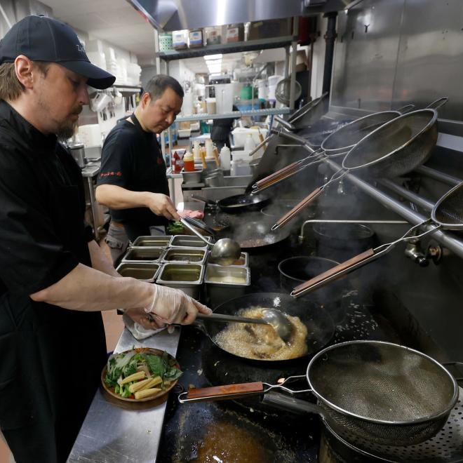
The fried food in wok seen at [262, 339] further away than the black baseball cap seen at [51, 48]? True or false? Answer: True
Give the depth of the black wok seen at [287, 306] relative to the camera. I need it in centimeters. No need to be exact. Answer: Close to 109 centimeters.
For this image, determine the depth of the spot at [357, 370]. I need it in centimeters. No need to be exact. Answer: Estimated at 81 centimeters.
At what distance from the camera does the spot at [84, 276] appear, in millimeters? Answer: Roughly 857 millimeters.
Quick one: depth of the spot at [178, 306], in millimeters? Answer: That's 933 millimeters.
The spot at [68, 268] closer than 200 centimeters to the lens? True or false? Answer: True
